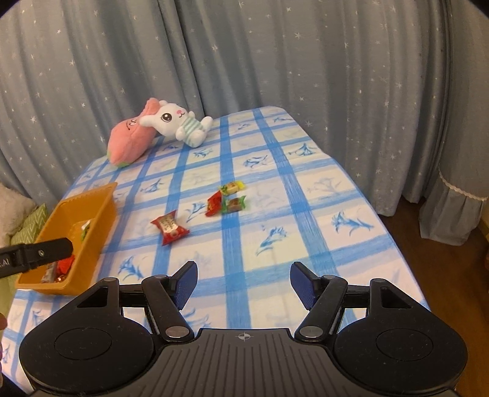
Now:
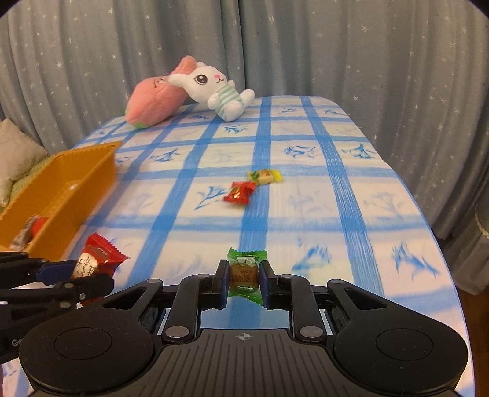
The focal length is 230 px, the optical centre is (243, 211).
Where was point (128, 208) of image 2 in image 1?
[135, 232]
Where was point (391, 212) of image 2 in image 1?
[330, 192]
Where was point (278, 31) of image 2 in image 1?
[222, 57]
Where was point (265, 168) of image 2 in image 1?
[231, 181]
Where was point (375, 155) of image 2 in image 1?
[316, 150]
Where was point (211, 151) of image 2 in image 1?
[188, 176]
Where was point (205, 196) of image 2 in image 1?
[191, 211]
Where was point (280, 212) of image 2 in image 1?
[247, 210]
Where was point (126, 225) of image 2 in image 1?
[138, 245]
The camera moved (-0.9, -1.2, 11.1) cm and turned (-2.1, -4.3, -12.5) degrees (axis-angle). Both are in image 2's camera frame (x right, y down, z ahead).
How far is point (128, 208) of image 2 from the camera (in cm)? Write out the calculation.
Same point in image 1: (135, 232)
Lens distortion: too large to triangulate
Depth by eye ≈ 31.1 cm
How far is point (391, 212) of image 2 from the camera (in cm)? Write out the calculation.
Same point in image 1: (330, 192)
Lens distortion: too large to triangulate
Depth by eye ≈ 25.2 cm
